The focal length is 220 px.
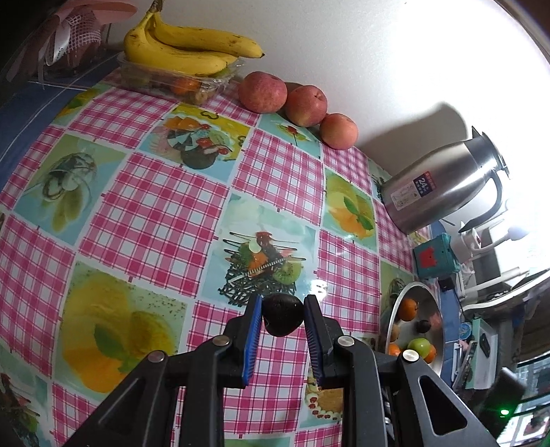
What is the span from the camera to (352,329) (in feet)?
0.770

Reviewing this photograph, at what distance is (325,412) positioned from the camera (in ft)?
0.556

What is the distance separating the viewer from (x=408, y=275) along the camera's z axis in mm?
348

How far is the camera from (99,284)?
0.441 feet

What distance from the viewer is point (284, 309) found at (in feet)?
0.377

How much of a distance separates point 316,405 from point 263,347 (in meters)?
0.099

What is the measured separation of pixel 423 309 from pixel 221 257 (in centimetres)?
37.9

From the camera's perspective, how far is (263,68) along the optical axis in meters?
0.326

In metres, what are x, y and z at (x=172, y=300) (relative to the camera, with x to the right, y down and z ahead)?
(-0.089, 0.065, 0.162)

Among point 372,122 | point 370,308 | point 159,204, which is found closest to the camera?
point 159,204

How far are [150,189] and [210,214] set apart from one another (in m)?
0.070

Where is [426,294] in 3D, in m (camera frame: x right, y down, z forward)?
(0.282, 0.124, 0.311)

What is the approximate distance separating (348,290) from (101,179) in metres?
0.322

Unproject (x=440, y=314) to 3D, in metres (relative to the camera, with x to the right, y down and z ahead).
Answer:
(0.330, 0.172, 0.306)

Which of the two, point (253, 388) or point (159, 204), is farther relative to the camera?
point (159, 204)

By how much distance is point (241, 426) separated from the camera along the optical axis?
0.429ft

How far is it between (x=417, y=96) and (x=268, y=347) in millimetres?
497

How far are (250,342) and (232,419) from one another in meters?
0.145

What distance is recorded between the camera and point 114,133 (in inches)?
7.52

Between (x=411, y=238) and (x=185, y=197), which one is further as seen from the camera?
(x=411, y=238)

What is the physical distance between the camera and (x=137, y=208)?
7.04 inches

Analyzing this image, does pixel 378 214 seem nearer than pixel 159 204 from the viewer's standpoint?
No

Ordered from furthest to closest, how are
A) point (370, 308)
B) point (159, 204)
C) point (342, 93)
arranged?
point (342, 93) > point (370, 308) > point (159, 204)
